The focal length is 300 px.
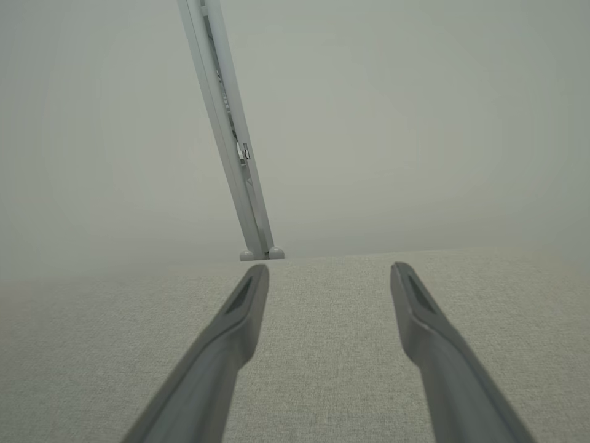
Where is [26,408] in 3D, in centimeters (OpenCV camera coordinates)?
(-24.2, 16.8, 27.2)

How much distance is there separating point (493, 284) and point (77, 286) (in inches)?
23.58

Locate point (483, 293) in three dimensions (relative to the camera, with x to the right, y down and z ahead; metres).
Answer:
(0.211, 0.080, 0.316)

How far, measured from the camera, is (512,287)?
0.320 metres

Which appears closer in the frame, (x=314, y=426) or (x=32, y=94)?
(x=314, y=426)

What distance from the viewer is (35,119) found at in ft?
2.483

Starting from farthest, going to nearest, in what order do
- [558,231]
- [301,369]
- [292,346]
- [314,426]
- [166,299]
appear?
[558,231]
[166,299]
[292,346]
[301,369]
[314,426]

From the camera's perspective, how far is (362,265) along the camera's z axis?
1.365ft

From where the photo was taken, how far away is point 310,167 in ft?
2.238

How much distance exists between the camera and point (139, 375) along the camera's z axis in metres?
0.285

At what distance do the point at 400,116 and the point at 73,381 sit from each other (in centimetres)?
63.0

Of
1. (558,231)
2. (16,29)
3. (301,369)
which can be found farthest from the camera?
(16,29)

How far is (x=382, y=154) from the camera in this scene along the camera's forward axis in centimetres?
63.4

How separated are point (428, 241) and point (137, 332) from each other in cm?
60.4

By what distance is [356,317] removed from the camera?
1.018 ft

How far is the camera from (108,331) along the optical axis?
0.358m

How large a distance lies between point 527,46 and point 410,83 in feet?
0.670

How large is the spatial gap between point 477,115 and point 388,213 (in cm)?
26.0

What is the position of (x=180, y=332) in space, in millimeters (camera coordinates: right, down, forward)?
(-124, 121, 333)

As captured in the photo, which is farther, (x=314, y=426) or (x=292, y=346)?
(x=292, y=346)

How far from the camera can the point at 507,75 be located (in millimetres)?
525

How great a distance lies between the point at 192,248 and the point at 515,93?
0.800 meters

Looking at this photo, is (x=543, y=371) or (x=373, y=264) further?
(x=373, y=264)
